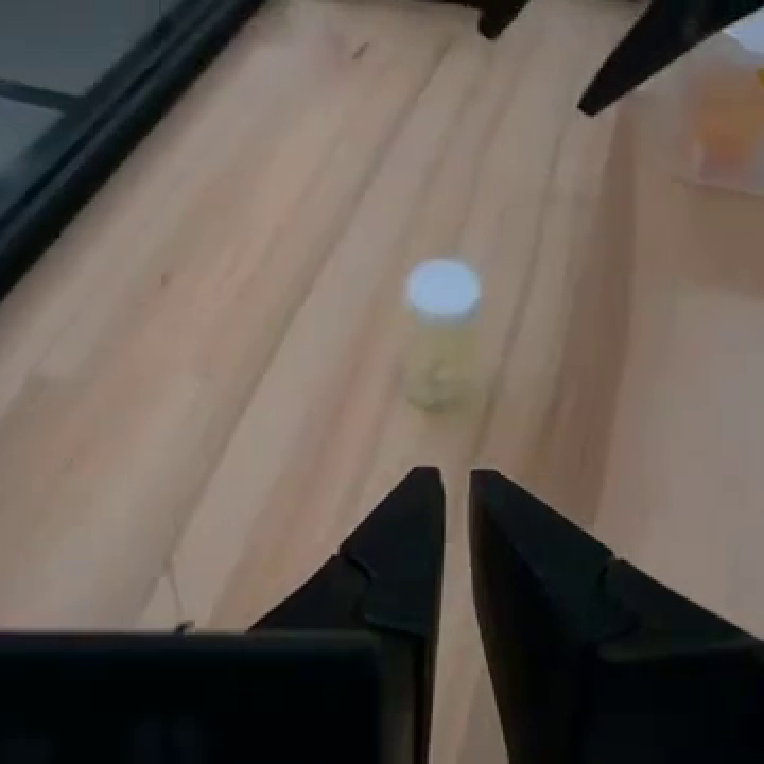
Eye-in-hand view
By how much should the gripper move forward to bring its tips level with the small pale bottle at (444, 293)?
It's 14 centimetres.
